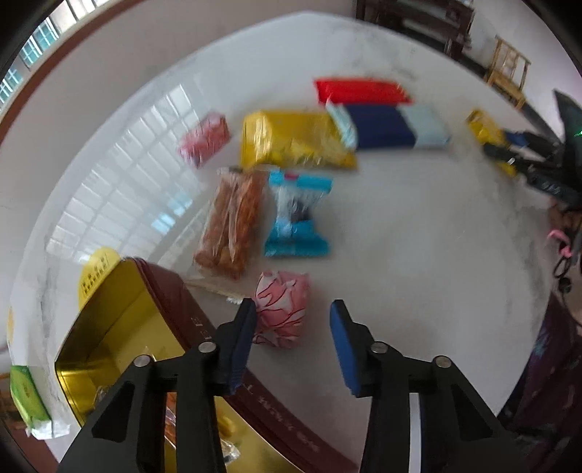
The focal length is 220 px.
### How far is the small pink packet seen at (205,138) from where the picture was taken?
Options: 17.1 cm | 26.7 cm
17.1 cm

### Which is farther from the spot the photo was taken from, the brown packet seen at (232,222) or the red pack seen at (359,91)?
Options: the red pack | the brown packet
the red pack

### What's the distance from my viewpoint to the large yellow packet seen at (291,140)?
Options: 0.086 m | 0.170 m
0.170 m

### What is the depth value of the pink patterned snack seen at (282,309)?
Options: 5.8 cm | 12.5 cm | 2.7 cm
12.5 cm

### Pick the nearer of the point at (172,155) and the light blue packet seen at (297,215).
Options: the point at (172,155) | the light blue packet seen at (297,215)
the light blue packet seen at (297,215)

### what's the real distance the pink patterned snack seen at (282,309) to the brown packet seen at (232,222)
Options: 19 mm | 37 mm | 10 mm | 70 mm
70 mm

